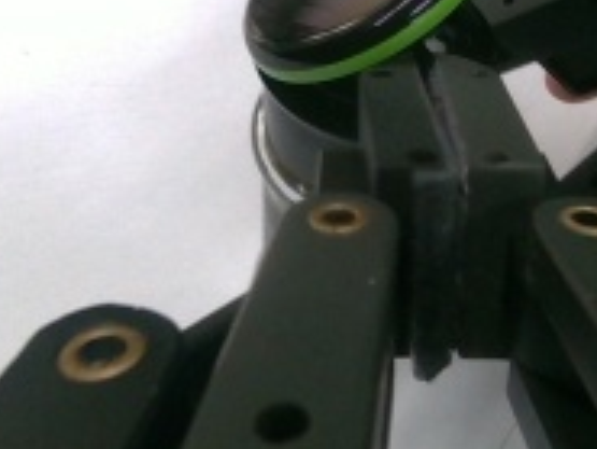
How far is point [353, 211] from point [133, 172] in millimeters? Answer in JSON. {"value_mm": 151}
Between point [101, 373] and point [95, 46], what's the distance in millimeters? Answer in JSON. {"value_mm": 200}
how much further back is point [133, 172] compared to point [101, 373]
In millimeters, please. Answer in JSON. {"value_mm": 155}
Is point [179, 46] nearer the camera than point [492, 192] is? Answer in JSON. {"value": false}
